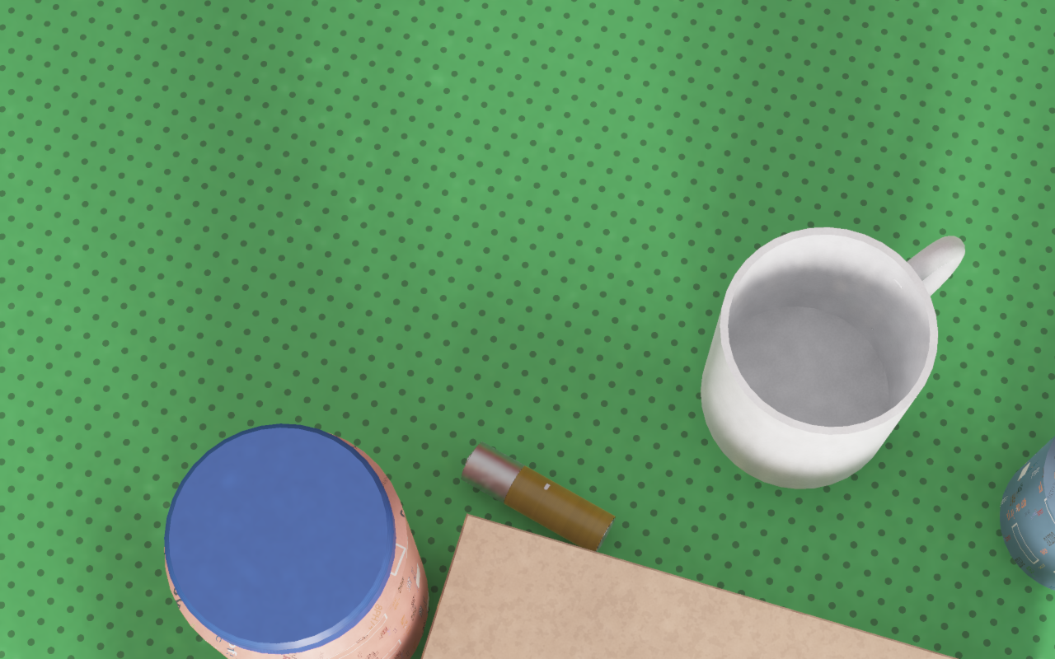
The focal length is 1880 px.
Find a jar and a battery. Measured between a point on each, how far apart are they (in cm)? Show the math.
Jar: at (294, 550), depth ≈ 64.0 cm
Battery: at (537, 497), depth ≈ 78.0 cm
Offset in the image plane ≈ 8.4 cm
Depth offset = 78.0 - 64.0 = 14.0 cm
Total distance = √(offset in the image plane² + depth offset²) = √(8.4² + 14.0²) = 16.3 cm
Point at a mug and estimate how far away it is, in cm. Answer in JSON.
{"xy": [821, 352], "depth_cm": 81.2}
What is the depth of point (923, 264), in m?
0.740
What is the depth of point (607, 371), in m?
0.815
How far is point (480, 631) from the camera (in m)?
0.715
